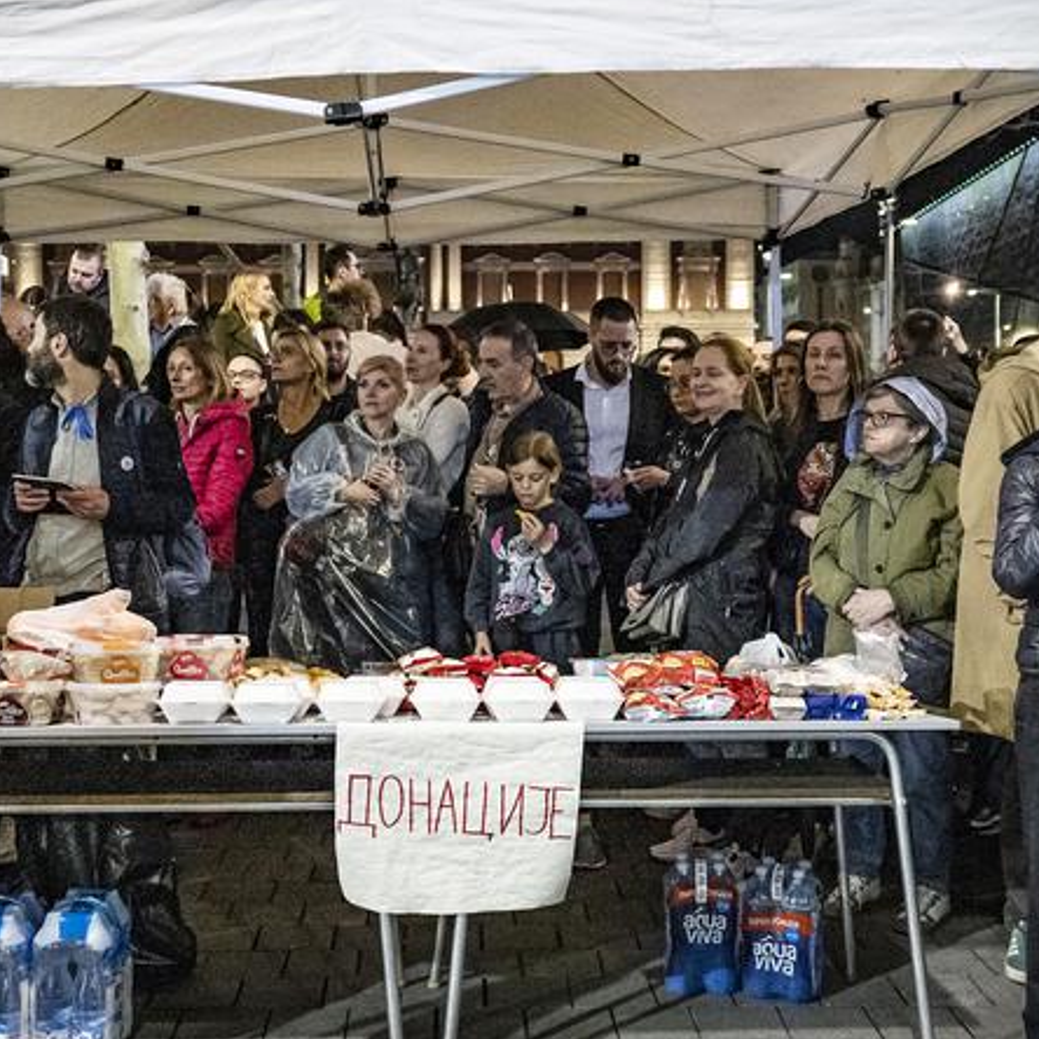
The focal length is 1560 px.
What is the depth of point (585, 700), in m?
4.293
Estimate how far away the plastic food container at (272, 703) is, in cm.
428.5
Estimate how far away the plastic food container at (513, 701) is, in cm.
429.3
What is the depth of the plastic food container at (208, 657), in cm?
456.6
